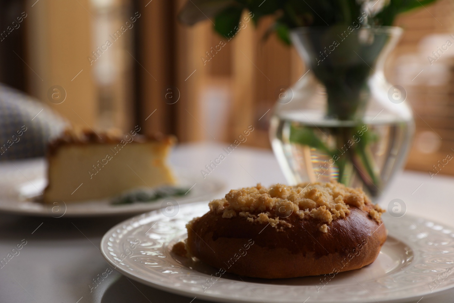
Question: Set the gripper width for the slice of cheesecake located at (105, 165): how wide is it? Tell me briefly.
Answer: About 6.0 cm across.

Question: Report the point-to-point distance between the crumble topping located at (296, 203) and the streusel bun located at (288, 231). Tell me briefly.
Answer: That's roughly 2.1 cm.

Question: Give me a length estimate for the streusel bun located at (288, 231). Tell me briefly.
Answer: around 12.6 cm

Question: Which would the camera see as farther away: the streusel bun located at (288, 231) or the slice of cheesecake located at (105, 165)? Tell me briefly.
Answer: Probably the slice of cheesecake.

